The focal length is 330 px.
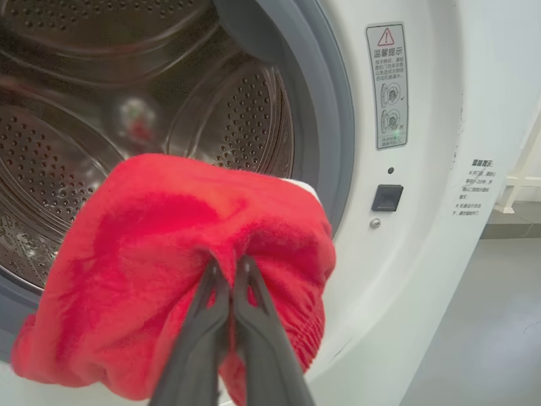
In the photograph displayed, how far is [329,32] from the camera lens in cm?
21.1

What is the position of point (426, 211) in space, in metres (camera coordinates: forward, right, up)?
(0.278, 0.124, -0.007)

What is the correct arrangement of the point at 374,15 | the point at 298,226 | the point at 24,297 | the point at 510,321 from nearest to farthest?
the point at 298,226, the point at 374,15, the point at 24,297, the point at 510,321

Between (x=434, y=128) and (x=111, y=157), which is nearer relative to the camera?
(x=434, y=128)

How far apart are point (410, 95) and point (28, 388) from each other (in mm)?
371

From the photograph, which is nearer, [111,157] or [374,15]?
[374,15]

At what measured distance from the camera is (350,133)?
9.47 inches

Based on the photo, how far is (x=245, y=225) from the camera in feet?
0.321

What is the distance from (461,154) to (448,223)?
0.057 metres

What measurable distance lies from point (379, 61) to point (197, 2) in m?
0.375

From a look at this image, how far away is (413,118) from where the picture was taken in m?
0.254

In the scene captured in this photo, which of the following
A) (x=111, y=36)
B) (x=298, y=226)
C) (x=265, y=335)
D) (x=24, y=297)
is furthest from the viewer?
(x=111, y=36)

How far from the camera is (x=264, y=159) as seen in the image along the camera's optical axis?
615mm

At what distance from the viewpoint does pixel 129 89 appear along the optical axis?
504 mm

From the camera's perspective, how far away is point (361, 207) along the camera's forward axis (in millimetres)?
270

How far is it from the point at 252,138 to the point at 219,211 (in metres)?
0.502

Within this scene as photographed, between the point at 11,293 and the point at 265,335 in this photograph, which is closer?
the point at 265,335

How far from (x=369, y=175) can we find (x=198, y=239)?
194 mm

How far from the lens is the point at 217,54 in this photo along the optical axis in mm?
521

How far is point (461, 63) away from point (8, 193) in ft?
2.023

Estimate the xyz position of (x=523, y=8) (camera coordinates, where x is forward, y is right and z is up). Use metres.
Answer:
(0.229, 0.159, 0.123)

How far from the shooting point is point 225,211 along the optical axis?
0.101 meters

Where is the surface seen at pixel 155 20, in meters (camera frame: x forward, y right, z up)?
(0.483, -0.166, 0.265)
